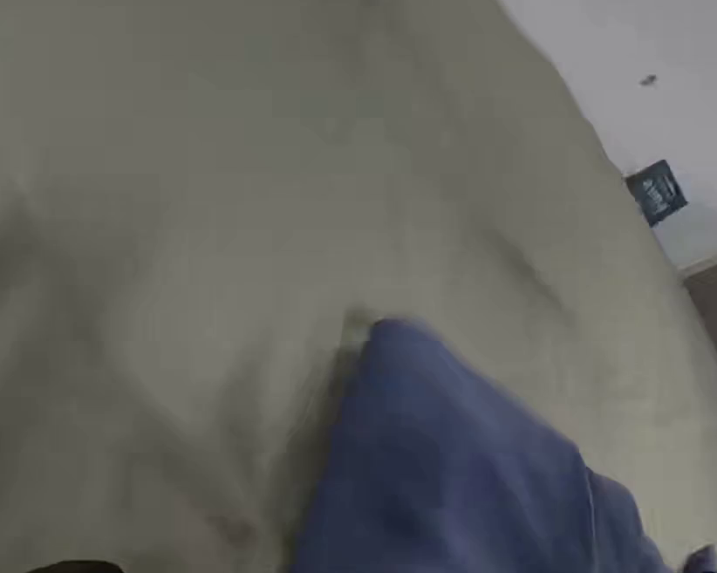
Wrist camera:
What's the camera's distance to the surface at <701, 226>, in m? 1.166
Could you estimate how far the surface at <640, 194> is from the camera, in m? 1.164
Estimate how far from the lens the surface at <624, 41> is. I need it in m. 0.911
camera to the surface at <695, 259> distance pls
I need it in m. 1.246
